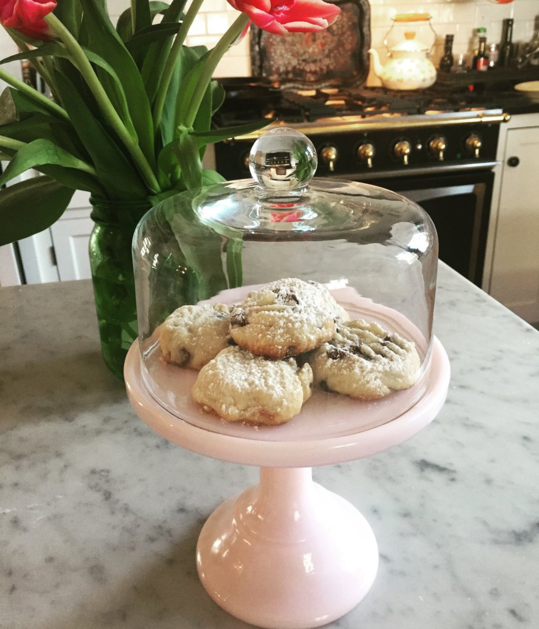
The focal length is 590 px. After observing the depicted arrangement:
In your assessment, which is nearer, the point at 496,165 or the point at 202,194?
the point at 202,194

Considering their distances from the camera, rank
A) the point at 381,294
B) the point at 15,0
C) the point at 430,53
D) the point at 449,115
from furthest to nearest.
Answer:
the point at 430,53 → the point at 449,115 → the point at 381,294 → the point at 15,0

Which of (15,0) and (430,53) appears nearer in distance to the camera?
(15,0)

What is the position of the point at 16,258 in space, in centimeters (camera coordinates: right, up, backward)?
(-80, 18, -189)

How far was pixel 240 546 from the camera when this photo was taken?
529 mm

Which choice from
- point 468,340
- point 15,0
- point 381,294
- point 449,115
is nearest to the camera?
point 15,0

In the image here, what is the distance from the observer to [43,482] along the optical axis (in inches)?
24.3

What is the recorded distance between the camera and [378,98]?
2129mm

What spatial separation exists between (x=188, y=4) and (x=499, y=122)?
1164 mm

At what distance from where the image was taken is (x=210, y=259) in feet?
2.02

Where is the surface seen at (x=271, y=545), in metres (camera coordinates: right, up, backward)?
(0.00, -0.20, -0.52)

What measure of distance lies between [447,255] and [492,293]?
0.30 m

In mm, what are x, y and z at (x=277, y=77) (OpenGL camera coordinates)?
(33, 945, -2375)

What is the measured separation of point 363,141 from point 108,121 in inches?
55.6

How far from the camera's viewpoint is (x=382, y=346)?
1.65ft

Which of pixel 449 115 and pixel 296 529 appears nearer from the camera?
pixel 296 529

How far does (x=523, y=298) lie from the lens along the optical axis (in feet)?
7.84

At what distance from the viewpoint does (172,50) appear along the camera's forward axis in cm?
65

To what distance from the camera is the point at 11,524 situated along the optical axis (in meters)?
0.57

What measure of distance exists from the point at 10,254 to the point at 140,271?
4.56 feet

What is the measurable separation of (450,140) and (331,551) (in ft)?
5.76

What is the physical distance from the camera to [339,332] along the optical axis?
510 millimetres

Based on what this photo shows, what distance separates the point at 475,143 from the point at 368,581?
1.80m
